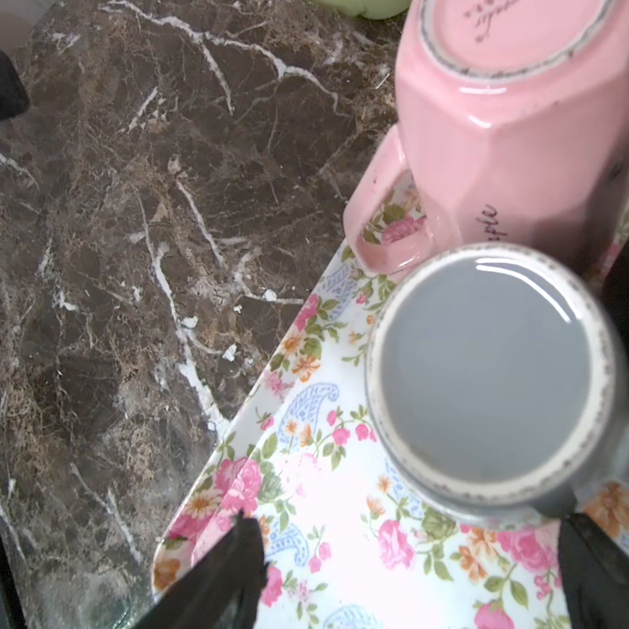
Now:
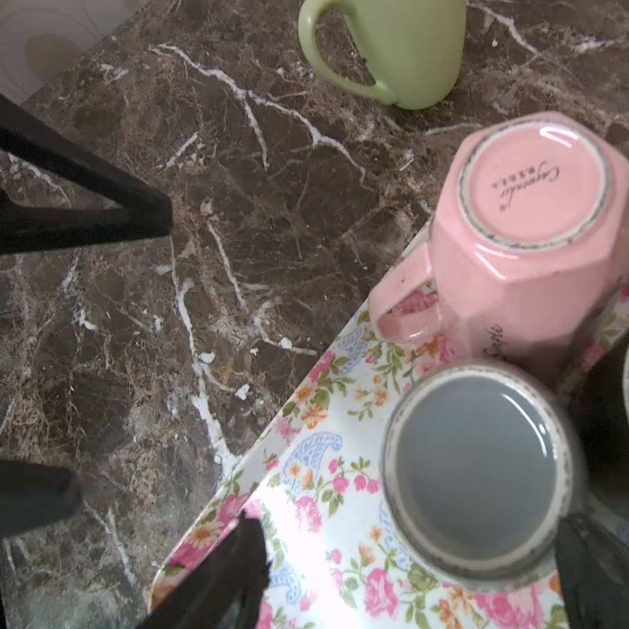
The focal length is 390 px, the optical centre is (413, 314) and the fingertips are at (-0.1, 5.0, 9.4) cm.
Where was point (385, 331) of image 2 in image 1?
[370, 261]
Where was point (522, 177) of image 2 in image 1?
out of view
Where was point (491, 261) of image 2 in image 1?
[470, 106]
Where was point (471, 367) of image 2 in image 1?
[465, 247]
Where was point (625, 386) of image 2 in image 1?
out of view
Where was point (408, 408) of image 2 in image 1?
[390, 310]
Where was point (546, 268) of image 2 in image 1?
[543, 99]
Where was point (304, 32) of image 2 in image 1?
out of view
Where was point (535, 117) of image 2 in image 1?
out of view
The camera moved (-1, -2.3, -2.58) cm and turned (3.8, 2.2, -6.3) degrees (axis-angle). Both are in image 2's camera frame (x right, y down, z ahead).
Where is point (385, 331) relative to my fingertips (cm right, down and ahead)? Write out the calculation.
Same point in image 1: (370, 261)
Lens distortion: small
Corrected for the turn = (370, 261) rotated by (-3.8, -2.2, 6.3) degrees = (360, 282)
Shift in y = 282 - 331 = -49 px
Pixels from centre = 282 - 314 = -32 px
Depth = (focal length × move down - pixels from centre × move ahead) / shift = (390 × (-2.3) - (-32) × (-2.58)) / (-49) = (-897 - 82.56) / (-49) = -979.56 / (-49) = 20.0 cm
Right of the camera = (x - centre x) × depth / focal length = (385 - 413) × 20.0 / 390 = -1.4 cm
Down from the camera = (y - centre y) × depth / focal length = (331 - 314) × 20.0 / 390 = 0.9 cm
Offset = (right, down, depth) - fingertips = (-1.4, 0.9, 20.0) - (-0.1, 5.0, 9.4) = (-1.3, -4.1, 10.6) cm
Between the fingers? no
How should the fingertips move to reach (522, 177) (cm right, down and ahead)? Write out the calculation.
Same point in image 1: out of view, so can't triangulate
Depth by eye ≈ 12.9 cm
Right of the camera ≈ 3.6 cm
Down from the camera ≈ -4.2 cm
Offset = (right, down, depth) - fingertips = (3.6, -4.2, 12.9) - (-0.1, 5.0, 9.4) = (3.7, -9.2, 3.5) cm
Between the fingers? no
